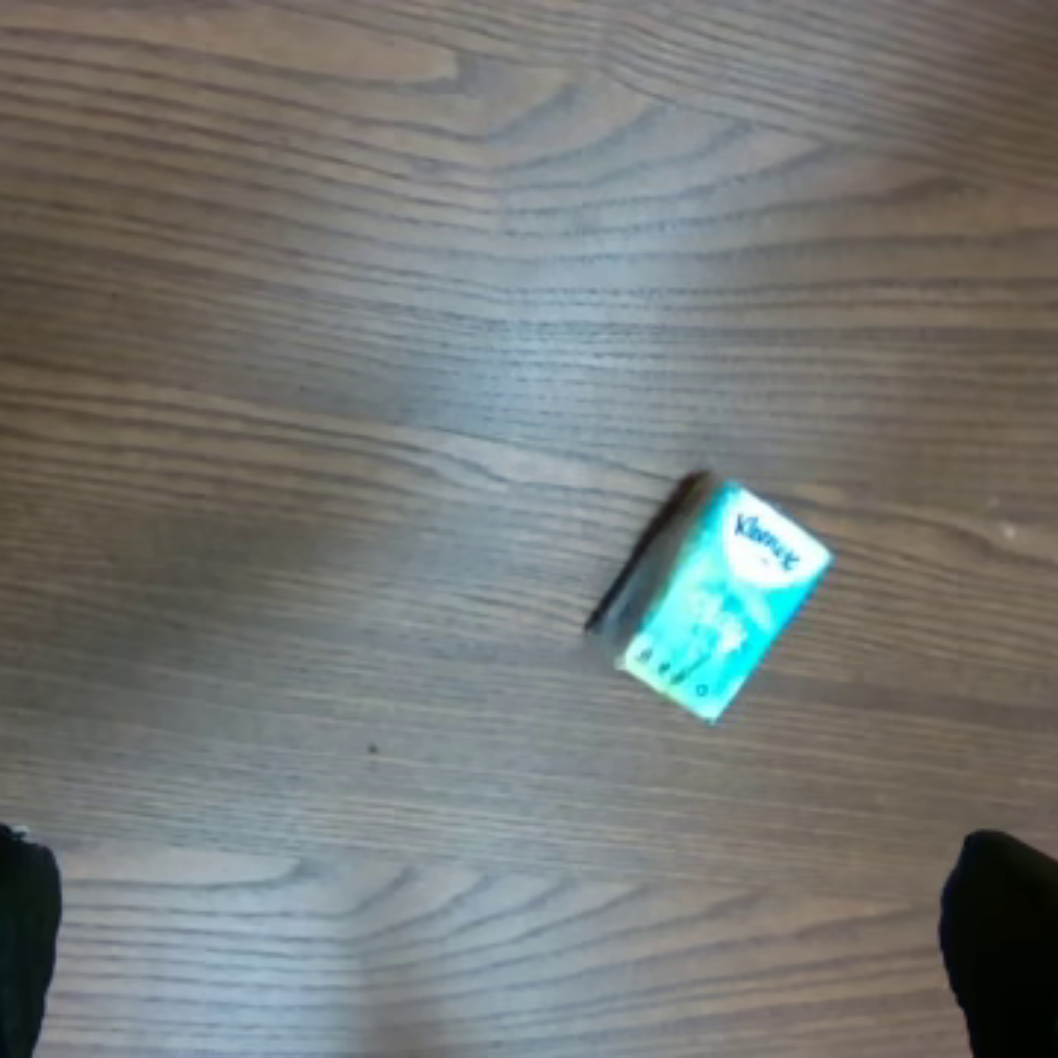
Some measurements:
Side to side, the width of the small teal packet is about 53 mm.
In camera coordinates, the small teal packet has a depth of 324 mm.
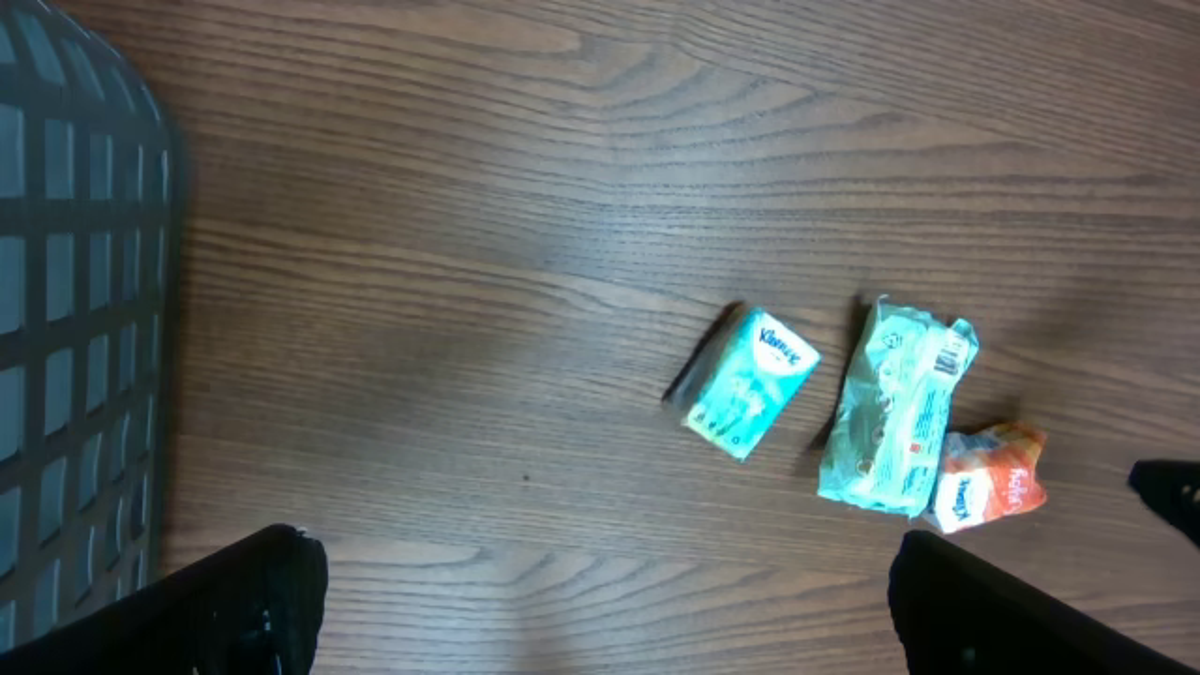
Side to side, the width of the teal packet at x=914, y=355 is about 61 mm.
In camera coordinates, the teal packet at x=914, y=355 has a depth of 342 mm.
